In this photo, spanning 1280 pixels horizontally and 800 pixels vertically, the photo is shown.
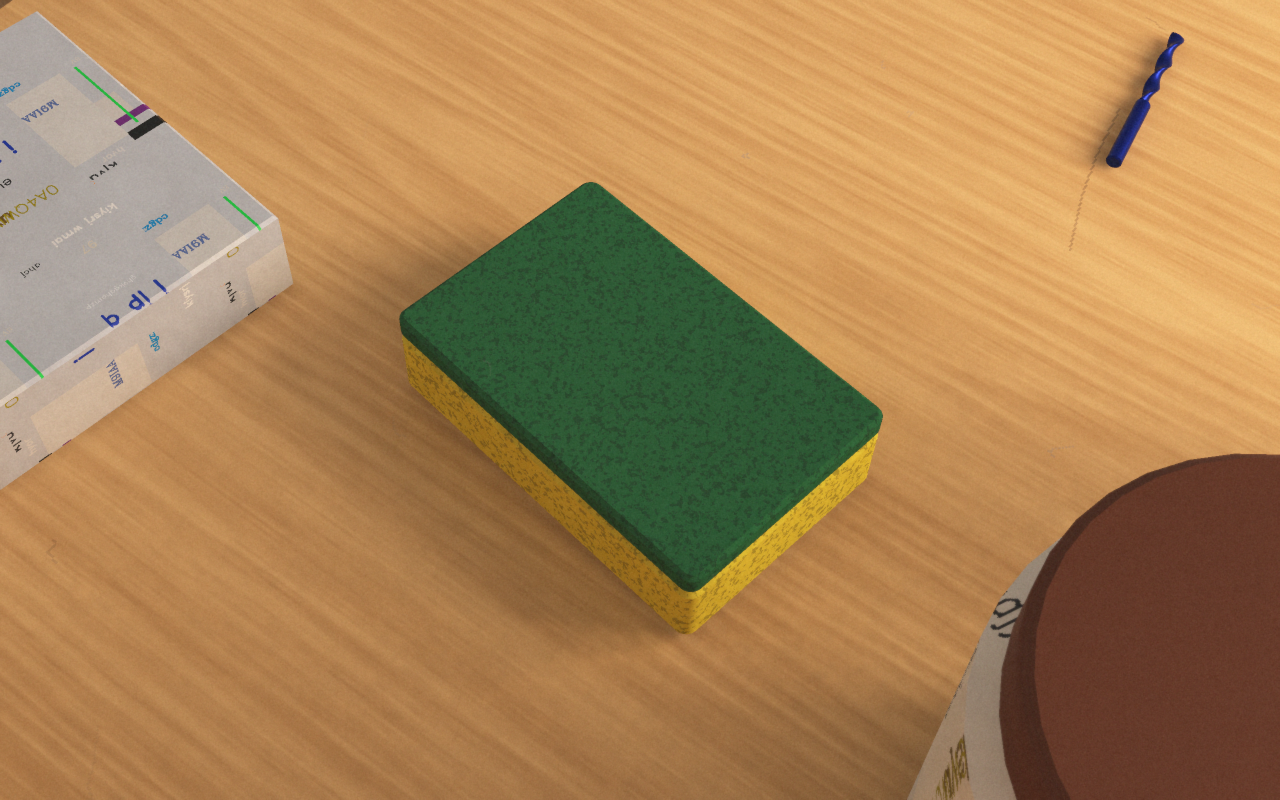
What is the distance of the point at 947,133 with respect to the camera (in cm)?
42.0

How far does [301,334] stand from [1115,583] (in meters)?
0.212

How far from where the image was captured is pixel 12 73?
388mm

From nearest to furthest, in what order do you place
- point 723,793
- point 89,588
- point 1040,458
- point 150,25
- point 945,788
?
point 945,788, point 723,793, point 89,588, point 1040,458, point 150,25

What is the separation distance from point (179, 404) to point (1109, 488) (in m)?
0.207

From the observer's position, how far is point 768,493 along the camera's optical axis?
0.328 meters

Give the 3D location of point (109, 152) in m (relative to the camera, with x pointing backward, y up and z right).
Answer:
(-0.375, 0.056, -0.121)

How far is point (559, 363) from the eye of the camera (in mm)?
344

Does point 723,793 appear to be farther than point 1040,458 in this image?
No

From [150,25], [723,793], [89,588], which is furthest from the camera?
[150,25]

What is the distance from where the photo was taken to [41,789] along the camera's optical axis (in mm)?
316

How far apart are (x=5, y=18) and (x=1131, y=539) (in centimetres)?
33.4

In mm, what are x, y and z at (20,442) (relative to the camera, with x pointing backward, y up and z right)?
(-347, -9, -131)

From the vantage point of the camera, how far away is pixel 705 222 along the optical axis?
1.315 feet

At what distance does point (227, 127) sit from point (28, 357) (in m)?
0.096

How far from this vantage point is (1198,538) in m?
0.232

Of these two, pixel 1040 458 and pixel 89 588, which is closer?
pixel 89 588

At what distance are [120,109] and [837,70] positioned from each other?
0.181m

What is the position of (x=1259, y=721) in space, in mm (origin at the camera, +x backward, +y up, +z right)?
(-216, -42, 82)

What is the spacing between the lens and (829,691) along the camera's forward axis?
332 millimetres

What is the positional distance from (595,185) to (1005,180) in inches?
4.29

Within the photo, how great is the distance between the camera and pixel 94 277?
0.354 meters
